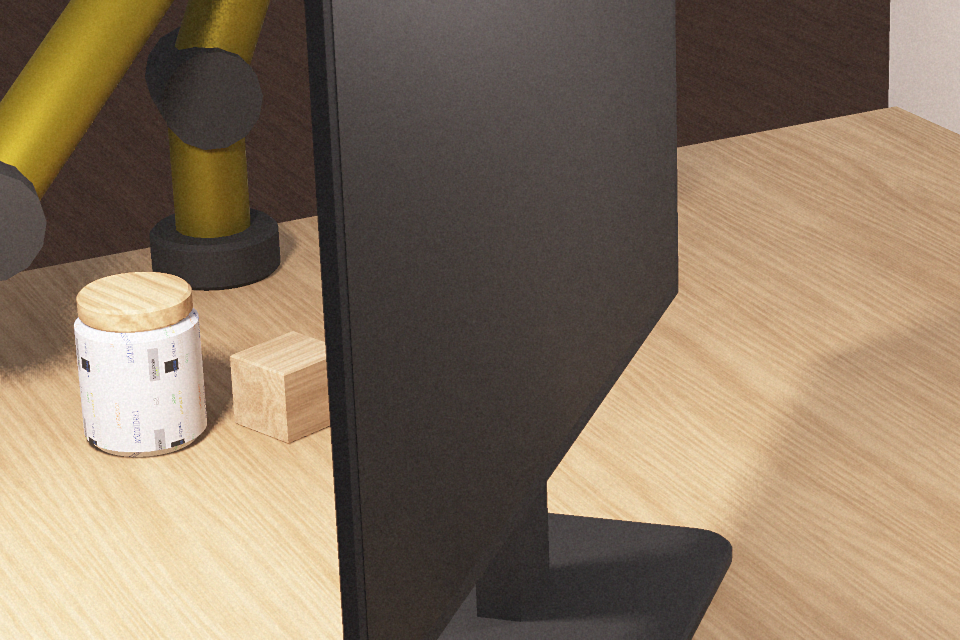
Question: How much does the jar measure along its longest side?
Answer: About 0.4 ft, I think.

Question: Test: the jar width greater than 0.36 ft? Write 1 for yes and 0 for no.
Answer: 0

